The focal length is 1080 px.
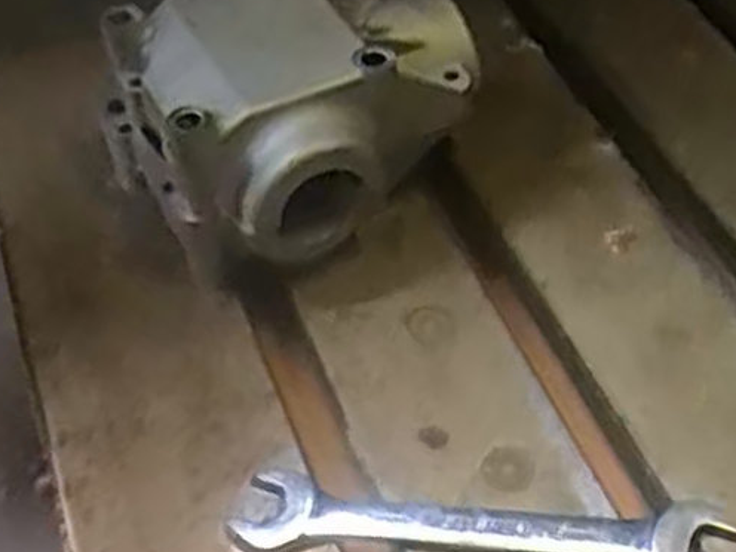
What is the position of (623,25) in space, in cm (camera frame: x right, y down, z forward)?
(15.9, -15.5, 66.2)

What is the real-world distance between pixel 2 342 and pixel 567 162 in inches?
12.03

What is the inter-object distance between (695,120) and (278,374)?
0.983 feet

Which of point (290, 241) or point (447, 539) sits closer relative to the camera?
point (447, 539)

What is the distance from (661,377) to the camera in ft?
1.379

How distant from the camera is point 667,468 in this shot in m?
0.402

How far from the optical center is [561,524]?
0.381m

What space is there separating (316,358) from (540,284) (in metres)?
0.104

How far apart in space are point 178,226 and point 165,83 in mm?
60

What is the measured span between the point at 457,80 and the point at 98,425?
0.695 ft

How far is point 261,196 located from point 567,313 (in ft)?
0.453

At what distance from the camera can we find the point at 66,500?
0.412 meters

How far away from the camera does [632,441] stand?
0.413 m

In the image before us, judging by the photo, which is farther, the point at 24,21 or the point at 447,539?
the point at 24,21

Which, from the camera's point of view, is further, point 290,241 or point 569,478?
point 290,241

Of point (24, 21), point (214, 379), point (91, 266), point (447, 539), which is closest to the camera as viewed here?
point (447, 539)

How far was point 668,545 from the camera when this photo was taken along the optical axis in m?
0.369

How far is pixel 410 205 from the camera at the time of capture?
50.9 cm

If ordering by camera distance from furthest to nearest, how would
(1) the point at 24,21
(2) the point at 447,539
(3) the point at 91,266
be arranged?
(1) the point at 24,21 → (3) the point at 91,266 → (2) the point at 447,539

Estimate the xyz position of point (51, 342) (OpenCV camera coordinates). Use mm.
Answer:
(-133, 28, 469)

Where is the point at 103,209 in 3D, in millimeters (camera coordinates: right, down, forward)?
(-124, -31, 527)

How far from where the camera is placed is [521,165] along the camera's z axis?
0.539 m

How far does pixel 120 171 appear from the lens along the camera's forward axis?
525 millimetres
